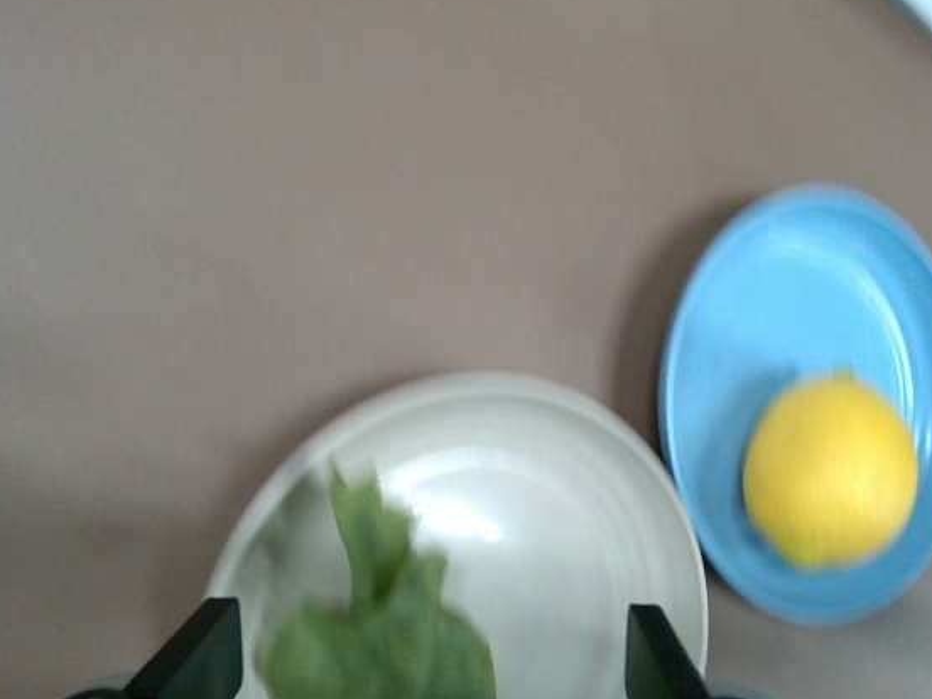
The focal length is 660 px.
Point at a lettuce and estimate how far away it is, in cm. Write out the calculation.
Pixel: (385, 684)
Opposite edges: (277, 628), (476, 628)
Size in pixels = 476 - 277 = 199 px
Actual size: about 5.5 cm
Depth = focal length * actual size / size in pixels = 660 * 5.5 / 199 = 18.2 cm
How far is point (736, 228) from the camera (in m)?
0.279
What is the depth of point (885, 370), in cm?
32.7
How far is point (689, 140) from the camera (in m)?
0.297
